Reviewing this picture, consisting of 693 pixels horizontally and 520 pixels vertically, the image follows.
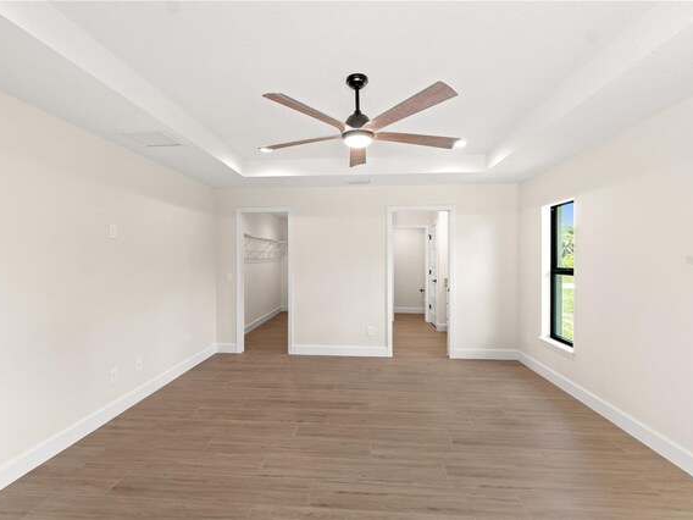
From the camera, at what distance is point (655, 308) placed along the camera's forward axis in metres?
2.40

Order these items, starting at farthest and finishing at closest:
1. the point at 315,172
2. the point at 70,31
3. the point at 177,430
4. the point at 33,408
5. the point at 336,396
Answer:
the point at 315,172 > the point at 336,396 > the point at 177,430 > the point at 33,408 > the point at 70,31

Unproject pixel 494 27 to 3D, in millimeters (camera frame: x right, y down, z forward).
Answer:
(762, -1201, 1724)

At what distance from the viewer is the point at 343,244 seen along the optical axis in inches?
184

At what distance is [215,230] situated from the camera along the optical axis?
4.76 m

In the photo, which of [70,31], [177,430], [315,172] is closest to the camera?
[70,31]

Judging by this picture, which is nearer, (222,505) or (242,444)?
(222,505)

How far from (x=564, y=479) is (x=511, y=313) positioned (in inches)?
105

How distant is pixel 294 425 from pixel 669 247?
302 cm

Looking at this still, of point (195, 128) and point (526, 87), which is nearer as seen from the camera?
point (526, 87)

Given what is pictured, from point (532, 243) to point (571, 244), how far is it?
54cm

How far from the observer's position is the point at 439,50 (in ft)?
6.30

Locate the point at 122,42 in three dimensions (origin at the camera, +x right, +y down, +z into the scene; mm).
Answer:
(-1241, -1205, 1798)

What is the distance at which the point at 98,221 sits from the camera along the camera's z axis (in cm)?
268

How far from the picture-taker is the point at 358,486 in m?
2.00

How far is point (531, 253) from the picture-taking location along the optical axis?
415 centimetres

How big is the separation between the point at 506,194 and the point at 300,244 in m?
2.90

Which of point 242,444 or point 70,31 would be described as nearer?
point 70,31

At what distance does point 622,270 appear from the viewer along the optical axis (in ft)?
8.85

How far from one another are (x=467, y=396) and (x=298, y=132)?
3.08m

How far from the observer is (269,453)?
2.32 m

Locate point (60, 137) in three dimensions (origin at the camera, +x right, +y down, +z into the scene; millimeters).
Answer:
(-2062, -883, 2328)

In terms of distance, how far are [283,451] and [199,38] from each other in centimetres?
266
